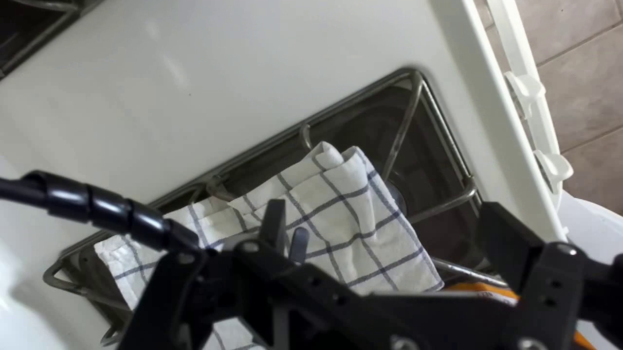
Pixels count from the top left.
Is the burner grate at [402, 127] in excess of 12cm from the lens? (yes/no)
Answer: yes
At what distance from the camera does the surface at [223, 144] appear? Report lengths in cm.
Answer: Looks like 33.5cm.
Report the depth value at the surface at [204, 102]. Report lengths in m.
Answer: Maybe 0.323m.
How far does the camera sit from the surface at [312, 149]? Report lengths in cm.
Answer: The camera is 28.9cm from the surface at [312, 149].
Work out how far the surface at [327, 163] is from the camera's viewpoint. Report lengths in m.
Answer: I'd estimate 0.272m.
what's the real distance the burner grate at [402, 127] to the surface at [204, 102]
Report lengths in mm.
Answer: 177mm or so.
